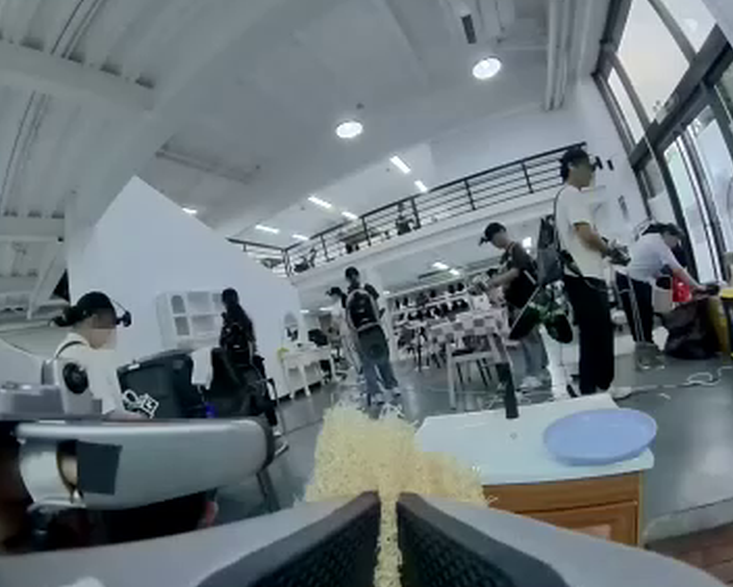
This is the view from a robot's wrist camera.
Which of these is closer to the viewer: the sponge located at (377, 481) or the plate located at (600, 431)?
the sponge
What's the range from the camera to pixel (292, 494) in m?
approximately 1.67 meters
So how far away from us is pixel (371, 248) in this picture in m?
approximately 6.57 meters
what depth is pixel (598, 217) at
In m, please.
approximately 5.00 meters
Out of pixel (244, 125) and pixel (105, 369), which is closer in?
pixel (105, 369)
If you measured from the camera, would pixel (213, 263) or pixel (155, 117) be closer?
pixel (155, 117)
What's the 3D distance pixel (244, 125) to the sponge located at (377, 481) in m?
approximately 6.16 meters
